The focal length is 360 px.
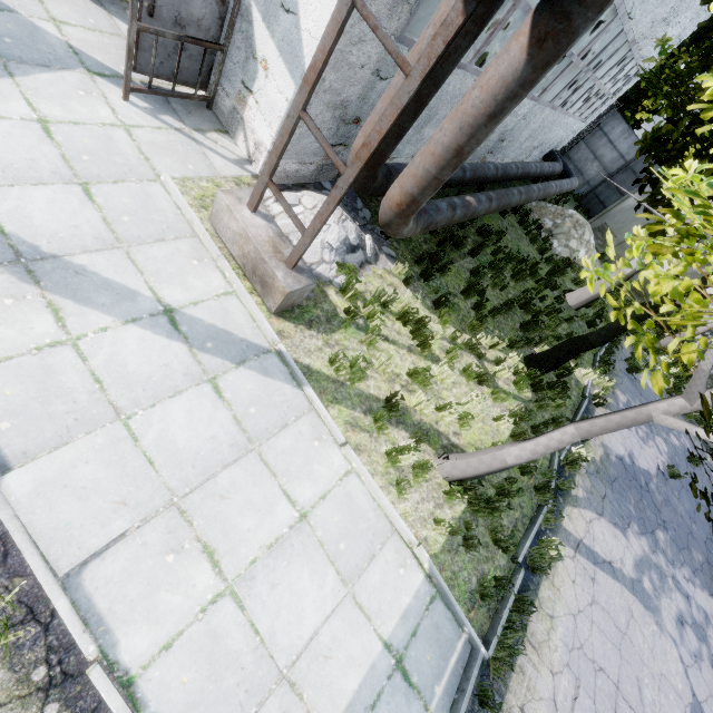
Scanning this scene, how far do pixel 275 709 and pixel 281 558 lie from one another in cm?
123

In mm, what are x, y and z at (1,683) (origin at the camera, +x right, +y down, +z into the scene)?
(-2543, 2343, 2555)

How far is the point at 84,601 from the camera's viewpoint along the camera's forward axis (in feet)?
9.70

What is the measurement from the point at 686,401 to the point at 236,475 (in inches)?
189

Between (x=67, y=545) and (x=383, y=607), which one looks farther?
(x=383, y=607)

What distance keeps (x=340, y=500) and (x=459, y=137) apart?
4.94 metres

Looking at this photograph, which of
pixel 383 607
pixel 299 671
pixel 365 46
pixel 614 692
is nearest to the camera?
pixel 299 671

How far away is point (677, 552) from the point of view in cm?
922

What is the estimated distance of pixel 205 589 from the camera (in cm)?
344

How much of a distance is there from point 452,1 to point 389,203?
2314mm

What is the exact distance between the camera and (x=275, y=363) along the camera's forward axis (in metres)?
4.96

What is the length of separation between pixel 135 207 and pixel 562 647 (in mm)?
9108

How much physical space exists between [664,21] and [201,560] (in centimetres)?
1870

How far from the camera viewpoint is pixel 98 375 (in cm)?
371

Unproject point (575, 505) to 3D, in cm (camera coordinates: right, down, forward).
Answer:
(463, 315, 754)

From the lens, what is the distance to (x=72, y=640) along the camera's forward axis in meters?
2.83

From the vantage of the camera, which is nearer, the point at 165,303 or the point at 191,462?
the point at 191,462

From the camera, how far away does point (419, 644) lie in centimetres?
438

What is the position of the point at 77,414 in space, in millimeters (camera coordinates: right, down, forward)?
(-2717, 569, 3471)

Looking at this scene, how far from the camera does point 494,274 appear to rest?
32.5 ft

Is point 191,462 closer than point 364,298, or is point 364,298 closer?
point 191,462

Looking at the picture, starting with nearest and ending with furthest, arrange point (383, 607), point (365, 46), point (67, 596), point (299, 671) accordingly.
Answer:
point (67, 596) → point (299, 671) → point (383, 607) → point (365, 46)

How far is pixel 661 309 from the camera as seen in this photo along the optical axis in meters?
3.19
